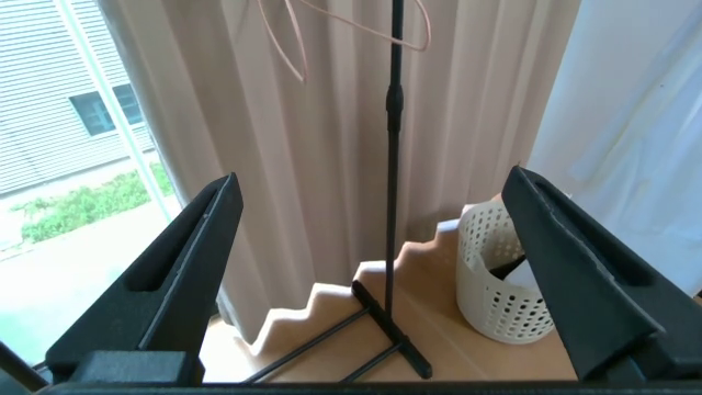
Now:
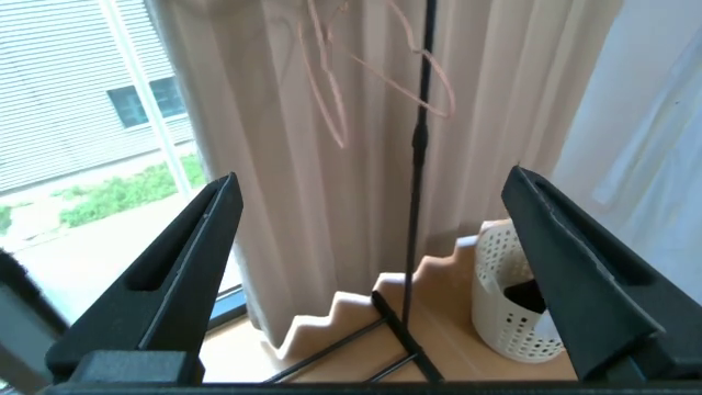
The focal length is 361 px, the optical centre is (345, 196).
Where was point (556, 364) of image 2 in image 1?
[545, 345]
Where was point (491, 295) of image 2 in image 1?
[477, 275]
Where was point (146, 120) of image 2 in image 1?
[113, 127]
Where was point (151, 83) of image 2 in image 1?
[115, 88]
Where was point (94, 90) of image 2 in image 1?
[55, 97]
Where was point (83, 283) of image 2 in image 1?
[54, 302]
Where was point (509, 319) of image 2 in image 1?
[496, 299]
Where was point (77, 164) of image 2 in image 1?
[39, 175]
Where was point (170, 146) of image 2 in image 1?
[139, 153]
